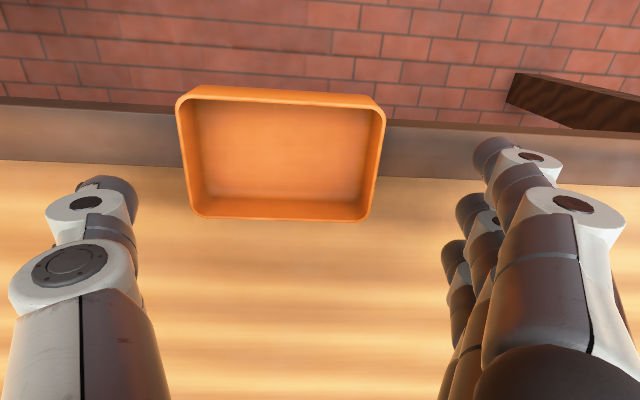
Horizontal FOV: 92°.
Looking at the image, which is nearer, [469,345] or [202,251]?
[469,345]

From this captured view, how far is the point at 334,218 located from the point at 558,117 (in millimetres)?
794

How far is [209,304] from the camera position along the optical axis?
243 millimetres

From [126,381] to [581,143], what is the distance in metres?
0.23

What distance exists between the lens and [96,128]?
0.525 ft

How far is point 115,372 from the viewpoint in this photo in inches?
2.58

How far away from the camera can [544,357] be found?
0.148ft

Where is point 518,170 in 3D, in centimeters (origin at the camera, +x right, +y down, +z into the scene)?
(7.1, -1.1, 11.1)

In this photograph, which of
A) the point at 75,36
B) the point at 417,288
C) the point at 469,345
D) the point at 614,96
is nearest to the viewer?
the point at 469,345

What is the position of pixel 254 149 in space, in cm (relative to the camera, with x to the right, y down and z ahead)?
(-3.5, -2.7, 16.7)

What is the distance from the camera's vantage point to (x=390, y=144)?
0.565 feet

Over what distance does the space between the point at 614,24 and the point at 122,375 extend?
3.971ft

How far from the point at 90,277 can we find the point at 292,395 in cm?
28.6

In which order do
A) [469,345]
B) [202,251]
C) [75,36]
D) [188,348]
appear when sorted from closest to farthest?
[469,345] < [202,251] < [188,348] < [75,36]

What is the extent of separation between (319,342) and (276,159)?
0.592 ft

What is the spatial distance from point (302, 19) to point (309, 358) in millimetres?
769

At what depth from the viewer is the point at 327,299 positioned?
9.71 inches

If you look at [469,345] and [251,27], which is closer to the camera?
[469,345]

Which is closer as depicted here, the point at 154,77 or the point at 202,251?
the point at 202,251

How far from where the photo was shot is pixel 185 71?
0.82 m

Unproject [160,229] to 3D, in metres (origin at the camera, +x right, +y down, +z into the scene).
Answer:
(-0.105, 0.020, 0.206)

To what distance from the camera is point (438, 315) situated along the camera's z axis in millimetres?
263

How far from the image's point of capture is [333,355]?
28.3 cm
